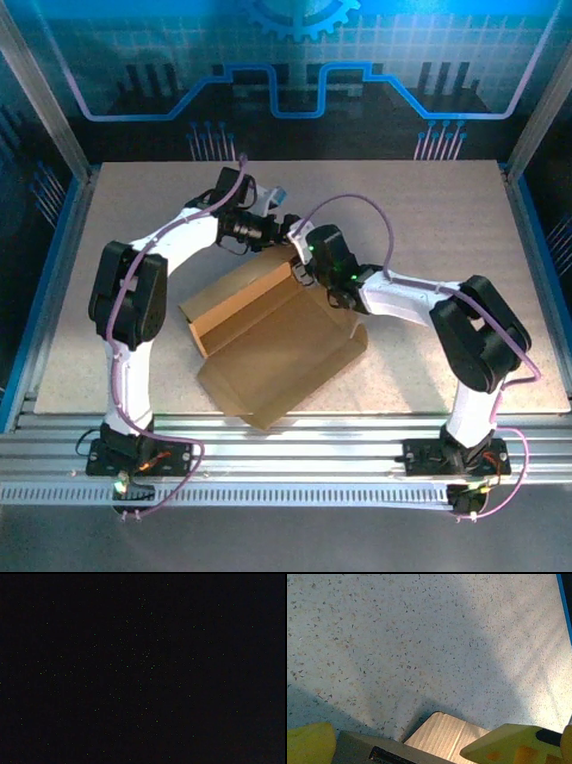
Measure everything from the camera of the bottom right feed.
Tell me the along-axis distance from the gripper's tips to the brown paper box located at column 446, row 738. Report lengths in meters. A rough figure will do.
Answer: 0.10 meters
